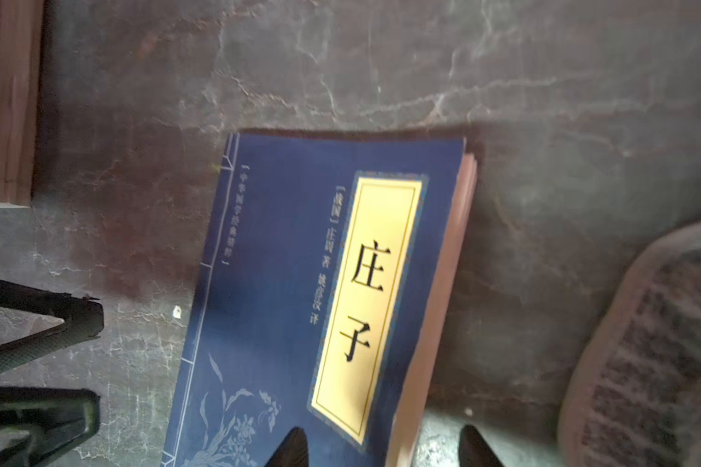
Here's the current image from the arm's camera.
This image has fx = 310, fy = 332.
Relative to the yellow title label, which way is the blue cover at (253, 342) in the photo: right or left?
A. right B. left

B. left

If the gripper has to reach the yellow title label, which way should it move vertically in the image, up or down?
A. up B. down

A. up

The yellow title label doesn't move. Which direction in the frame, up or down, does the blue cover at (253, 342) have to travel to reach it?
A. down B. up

B. up

